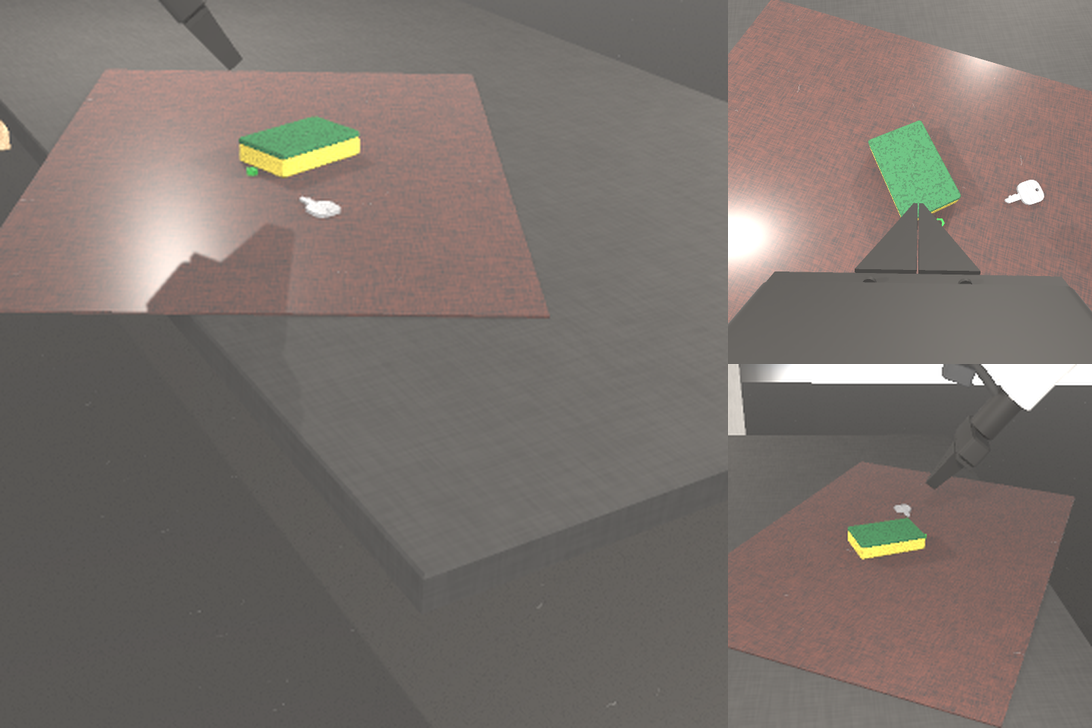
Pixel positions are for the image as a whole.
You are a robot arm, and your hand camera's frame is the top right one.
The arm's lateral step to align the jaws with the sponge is 0.5 cm left.
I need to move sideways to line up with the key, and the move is 12.6 cm right.
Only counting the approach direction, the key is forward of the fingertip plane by 10.4 cm.
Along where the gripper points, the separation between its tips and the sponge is 9.6 cm.
